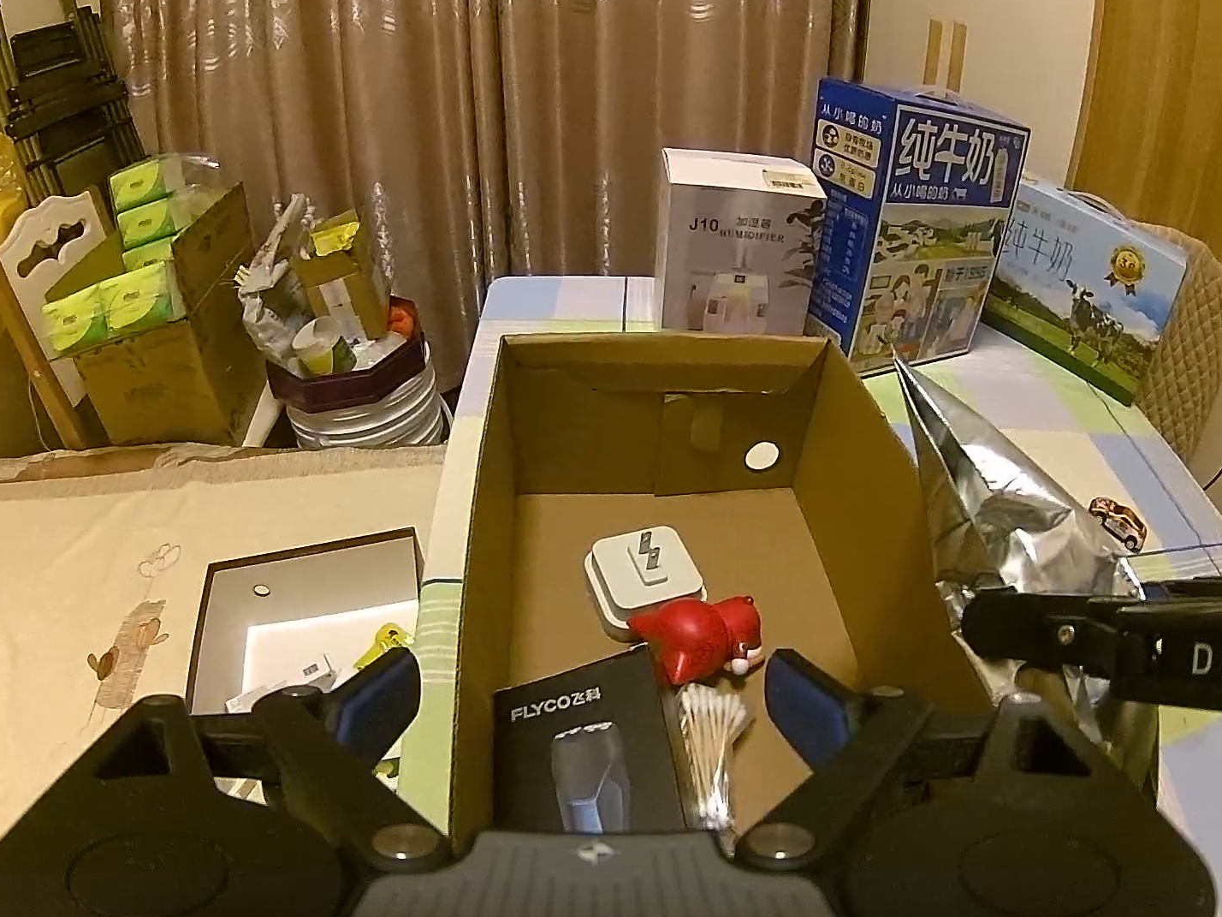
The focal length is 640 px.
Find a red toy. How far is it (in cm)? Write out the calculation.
Location: (694, 639)
Opposite edges: (690, 598), (703, 677)
Size in pixels = sqrt((703 - 690)^2 + (677 - 598)^2) = 80 px
Physical size ≈ 4.3 cm
Distance = focal length * physical size / size in pixels = 640 * 4.3 / 80 = 34.4 cm
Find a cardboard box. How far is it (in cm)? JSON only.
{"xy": [917, 175], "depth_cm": 44.1}
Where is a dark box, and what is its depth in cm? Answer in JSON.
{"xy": [584, 747], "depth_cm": 25.7}
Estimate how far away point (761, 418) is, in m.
0.419
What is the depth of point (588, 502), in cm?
45.4
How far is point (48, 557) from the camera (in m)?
0.754
